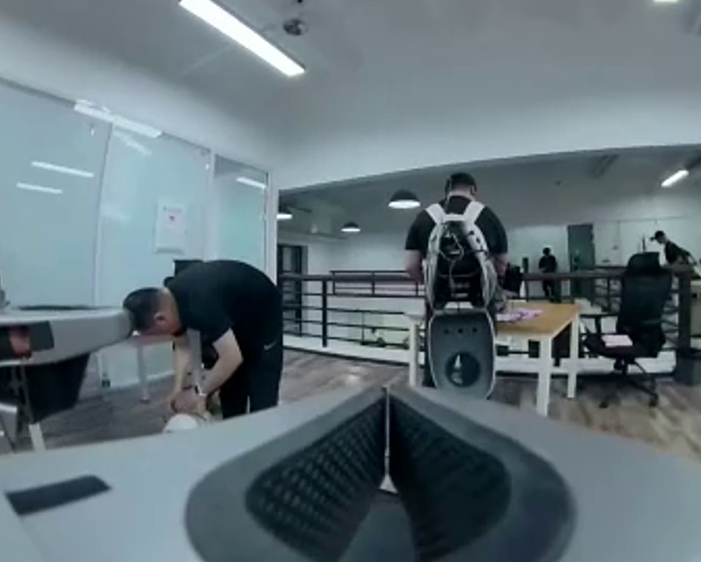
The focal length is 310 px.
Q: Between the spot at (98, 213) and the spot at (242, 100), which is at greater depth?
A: spot at (242, 100)
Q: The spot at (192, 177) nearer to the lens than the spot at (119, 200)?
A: no
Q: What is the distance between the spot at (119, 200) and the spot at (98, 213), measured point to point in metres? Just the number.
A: 0.21
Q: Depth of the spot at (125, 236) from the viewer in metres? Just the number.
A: 2.44
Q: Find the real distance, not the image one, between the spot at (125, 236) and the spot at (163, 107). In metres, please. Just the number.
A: 1.33
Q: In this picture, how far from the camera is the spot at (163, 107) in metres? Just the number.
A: 2.63
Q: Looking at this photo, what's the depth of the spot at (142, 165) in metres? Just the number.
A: 2.52
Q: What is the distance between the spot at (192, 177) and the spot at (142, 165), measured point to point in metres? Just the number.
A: 0.54
